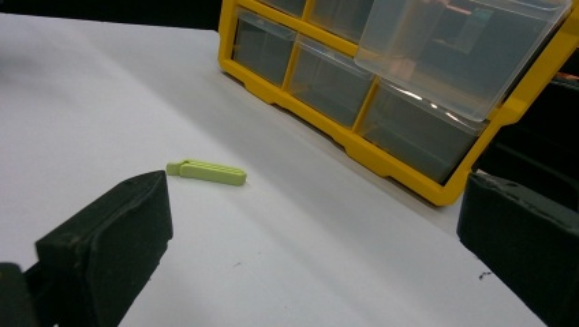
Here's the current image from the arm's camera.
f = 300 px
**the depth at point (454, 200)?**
306mm

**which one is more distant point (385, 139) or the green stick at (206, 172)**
point (385, 139)

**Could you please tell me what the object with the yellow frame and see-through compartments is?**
A small drawer organizer

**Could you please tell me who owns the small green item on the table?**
Sorry, the photo can't show that.

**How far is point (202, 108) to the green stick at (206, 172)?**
137mm

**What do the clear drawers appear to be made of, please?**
They appear to be made of transparent plastic.

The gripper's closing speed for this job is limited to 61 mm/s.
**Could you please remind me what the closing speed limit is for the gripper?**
The gripper's closing speed is limited to 61 mm/s.

